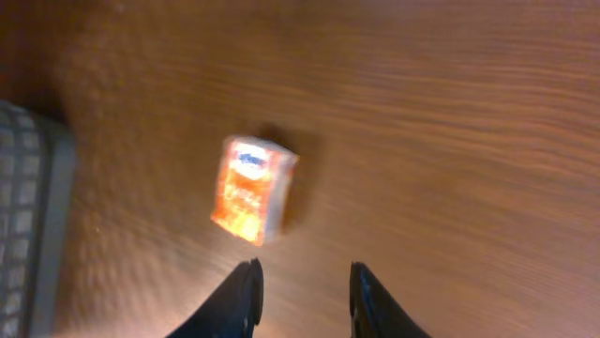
- Ignoring the half of the frame that the part of the grey plastic basket @ [36, 140] is in, which half remains to look at, left or right?
(A) right
(B) left
- A
- Suppose a camera move to centre the grey plastic basket @ [36, 140] is too large. Which side of centre will the grey plastic basket @ [36, 140] end up on, right or left?
(A) right
(B) left
- A
